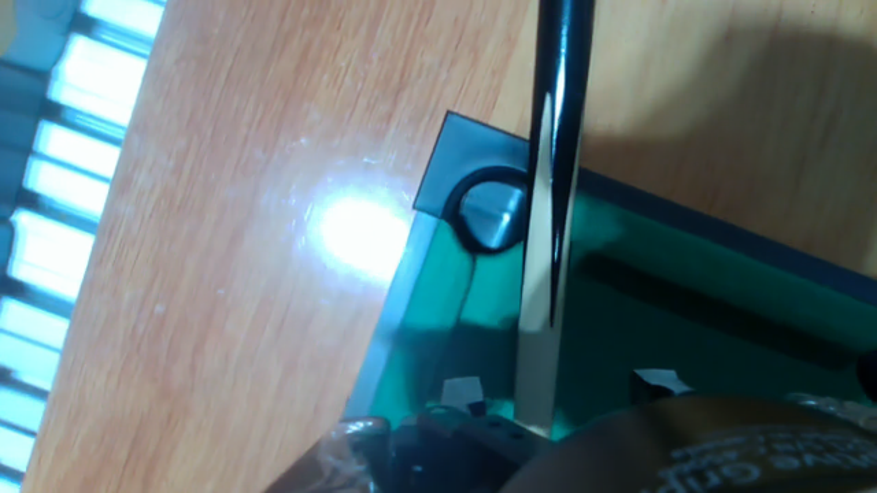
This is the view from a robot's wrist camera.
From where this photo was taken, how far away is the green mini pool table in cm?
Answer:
24.6 centimeters
